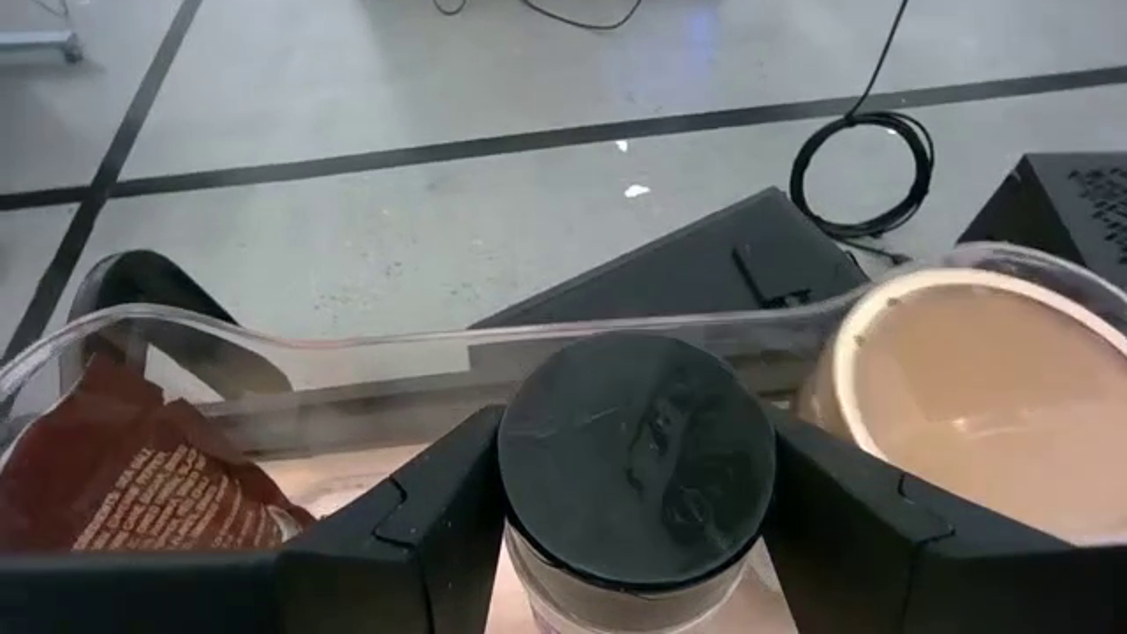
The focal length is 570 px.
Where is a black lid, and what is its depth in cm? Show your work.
Location: (636, 462)
Edge pixels: (500, 464), (775, 464)
Apparent size = 775 - 500 = 275 px
Physical size ≈ 4.2 cm
Distance = focal length · physical size / apparent size = 570 · 4.2 / 275 = 8.7 cm
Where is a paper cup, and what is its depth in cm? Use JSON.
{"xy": [987, 381], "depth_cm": 9.9}
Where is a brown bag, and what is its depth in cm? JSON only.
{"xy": [122, 476], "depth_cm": 10.3}
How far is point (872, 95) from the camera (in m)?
1.59
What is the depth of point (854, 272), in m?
0.67
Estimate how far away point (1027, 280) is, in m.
0.11
